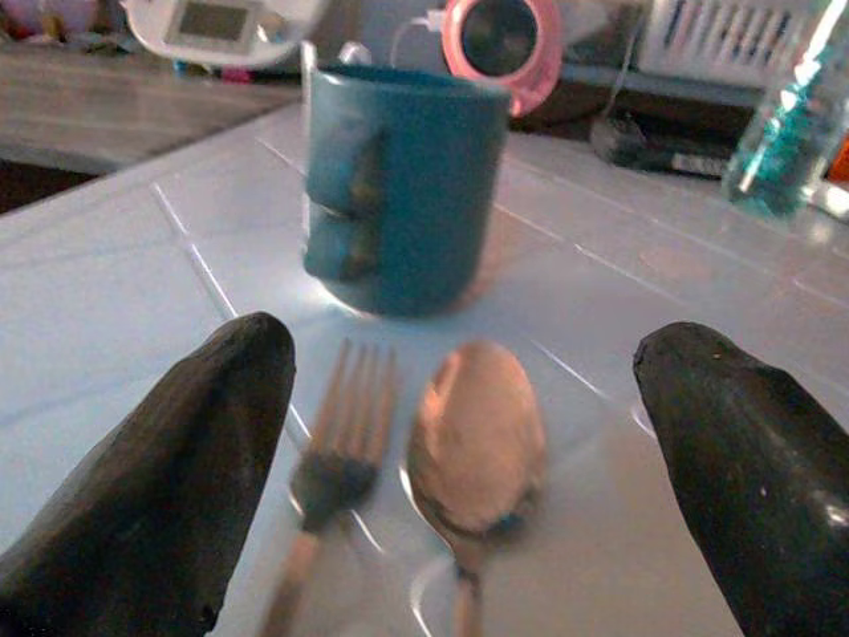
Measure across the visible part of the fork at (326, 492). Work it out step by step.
Actual size ≈ 1.8 cm
Edge pixels: (292, 479), (357, 504)
Size in the image = √((357 − 292)² + (504 − 479)²) = 70 px
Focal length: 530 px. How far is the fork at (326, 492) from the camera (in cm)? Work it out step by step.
Depth = focal length × actual size ÷ size in the image = 530 × 1.8 ÷ 70 = 13.6 cm
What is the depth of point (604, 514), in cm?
14.2
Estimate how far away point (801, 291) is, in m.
0.30
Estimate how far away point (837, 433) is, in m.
0.06
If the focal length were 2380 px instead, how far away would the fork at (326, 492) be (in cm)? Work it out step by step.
Depth = focal length × actual size ÷ size in the image = 2380 × 1.8 ÷ 70 = 61.2 cm
